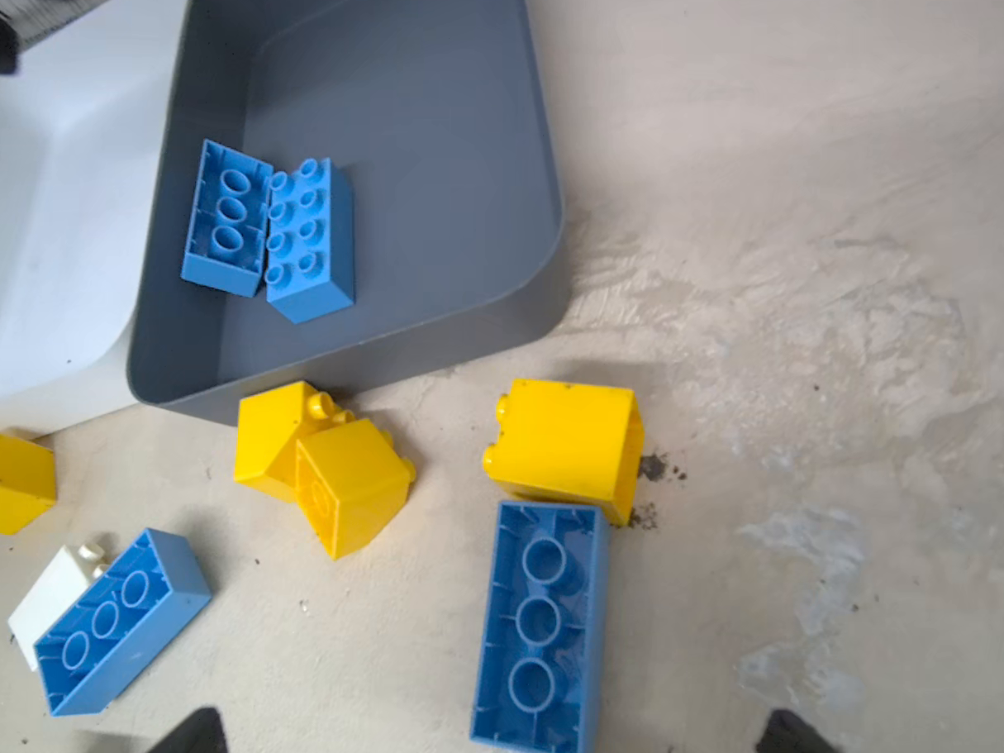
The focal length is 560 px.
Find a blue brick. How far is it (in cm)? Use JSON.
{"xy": [538, 686], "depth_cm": 16.1}
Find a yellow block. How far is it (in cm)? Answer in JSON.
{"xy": [565, 452], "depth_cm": 16.2}
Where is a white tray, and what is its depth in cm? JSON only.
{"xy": [9, 345], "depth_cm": 33.8}
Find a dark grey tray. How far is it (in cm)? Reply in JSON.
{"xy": [362, 59], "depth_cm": 30.8}
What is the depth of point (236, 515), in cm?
23.7
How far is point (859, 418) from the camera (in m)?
0.167
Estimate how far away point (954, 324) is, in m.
0.167
